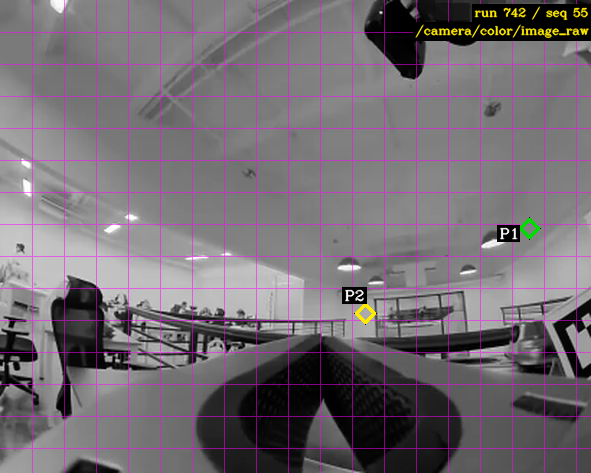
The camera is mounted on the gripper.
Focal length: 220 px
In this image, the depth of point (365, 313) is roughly 695 cm.
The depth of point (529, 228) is 354 cm.
